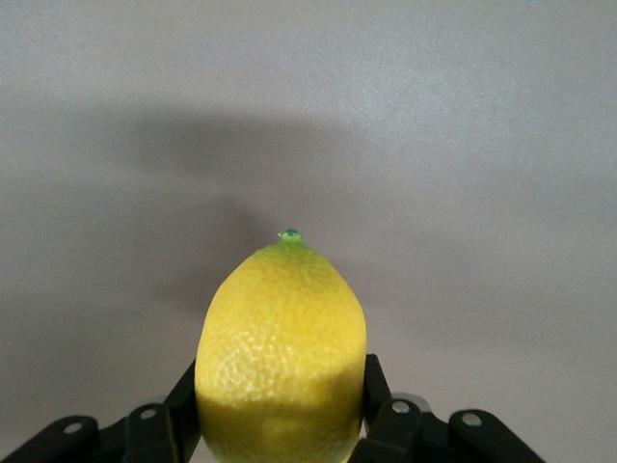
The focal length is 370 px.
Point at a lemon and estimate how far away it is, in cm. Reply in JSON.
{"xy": [281, 351], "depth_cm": 11.1}
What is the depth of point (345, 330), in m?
0.123
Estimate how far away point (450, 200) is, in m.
0.232
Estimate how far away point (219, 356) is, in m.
0.116
